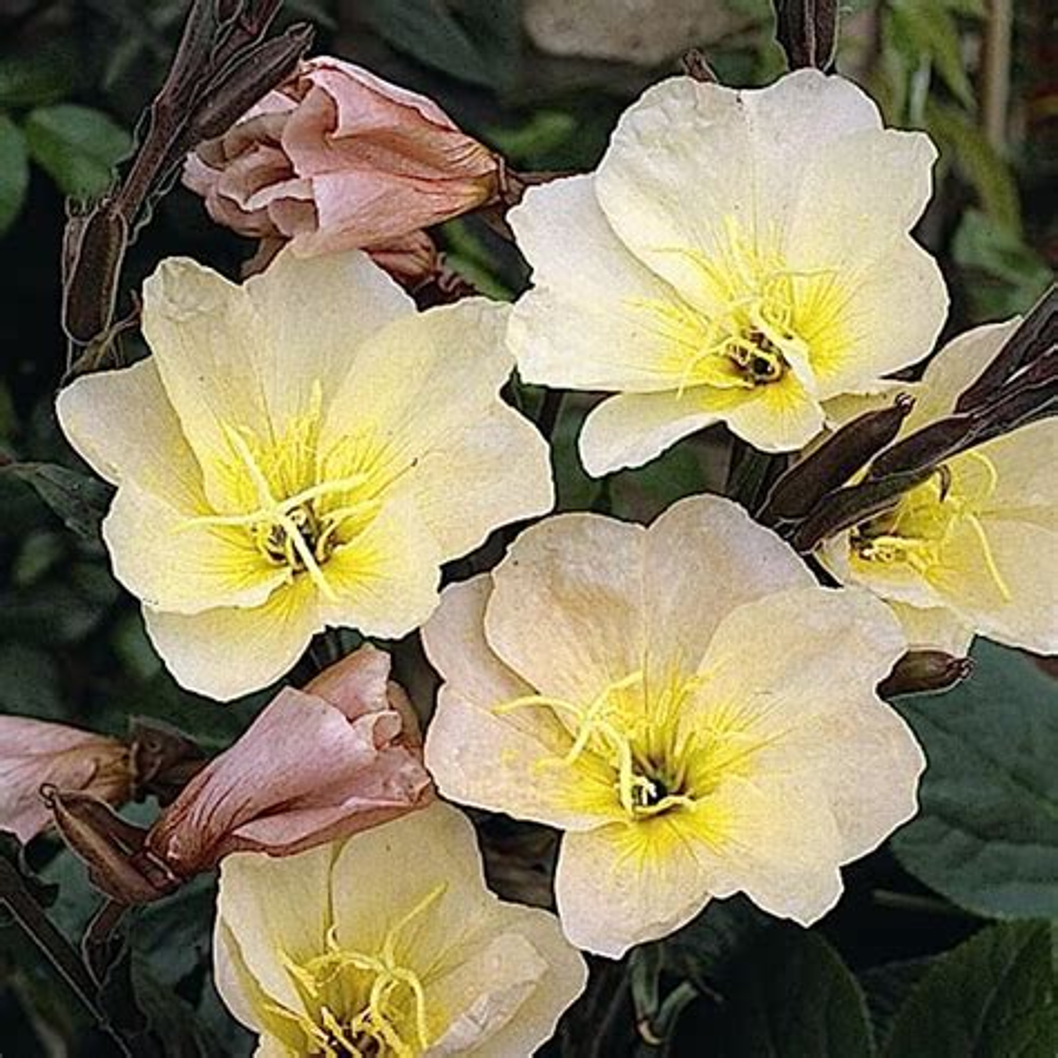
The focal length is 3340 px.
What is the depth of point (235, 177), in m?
0.45
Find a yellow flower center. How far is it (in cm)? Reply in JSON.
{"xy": [297, 496], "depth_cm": 44.1}
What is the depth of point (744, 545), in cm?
43.1
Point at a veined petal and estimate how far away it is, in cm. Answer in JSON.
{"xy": [717, 164], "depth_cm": 45.4}
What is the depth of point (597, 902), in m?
0.42
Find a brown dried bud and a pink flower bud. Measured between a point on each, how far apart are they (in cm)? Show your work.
Brown dried bud: pixel (110, 849), depth ≈ 41.9 cm
Pink flower bud: pixel (342, 164), depth ≈ 44.4 cm
Difference in the image plane ≈ 9.3 cm
Depth difference = 44.4 − 41.9 = 2.5 cm
Straight-line distance = √(difference in the image plane² + depth difference²) = √(9.3² + 2.5²) = 9.6 cm
